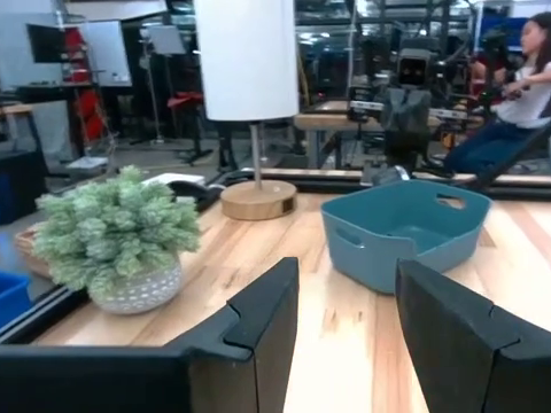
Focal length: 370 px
**Question:** fingertips—the potted plant @ [116, 233] distance (mm)? Roughly is fine. Just the number.
**Answer:** 293

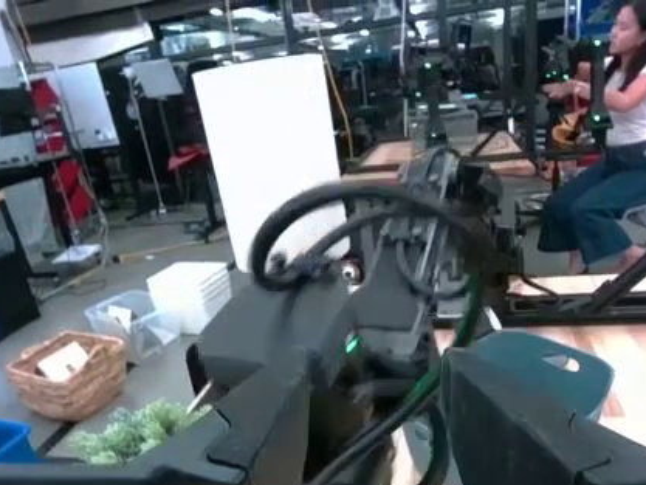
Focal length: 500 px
**Question:** fingertips—the potted plant @ [140, 428] distance (mm)? Roughly is fine. Just the number.
**Answer:** 358

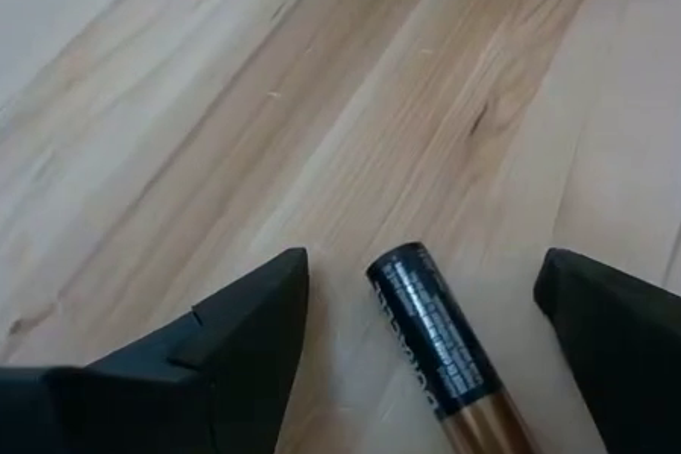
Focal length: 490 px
**Question:** fingertips—the dark Duracell battery @ [458, 378] distance (mm)? Roughly is fine. Just the number.
**Answer:** 31

